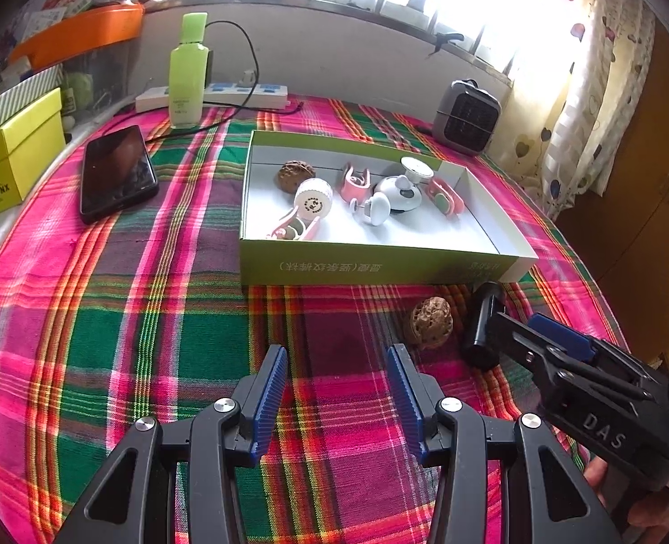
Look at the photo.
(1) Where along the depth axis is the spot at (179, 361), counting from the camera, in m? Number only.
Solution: 0.117
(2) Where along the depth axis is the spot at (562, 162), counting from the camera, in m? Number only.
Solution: 0.459
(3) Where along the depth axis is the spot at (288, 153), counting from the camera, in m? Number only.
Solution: 0.238
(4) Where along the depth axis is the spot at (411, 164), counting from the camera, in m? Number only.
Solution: 0.246
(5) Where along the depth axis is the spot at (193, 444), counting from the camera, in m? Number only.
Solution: 0.056
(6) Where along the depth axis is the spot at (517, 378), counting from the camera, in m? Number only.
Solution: 0.154
